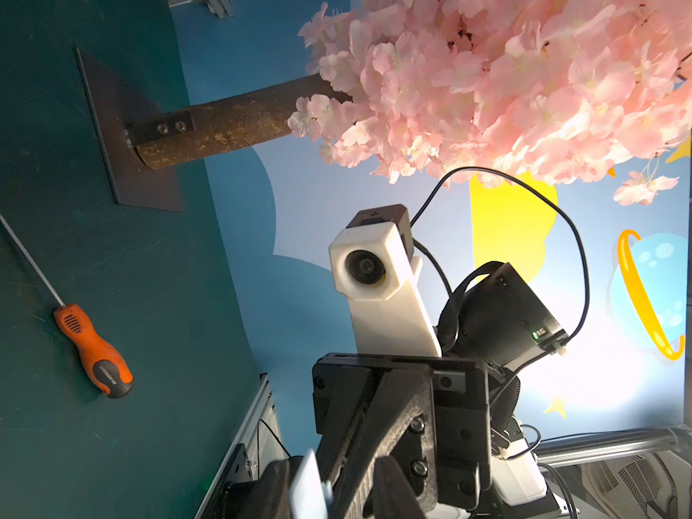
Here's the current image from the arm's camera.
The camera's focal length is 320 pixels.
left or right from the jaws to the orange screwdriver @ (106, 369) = Left
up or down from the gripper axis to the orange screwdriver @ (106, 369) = Down
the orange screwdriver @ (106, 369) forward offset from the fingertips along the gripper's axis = 0.135 m
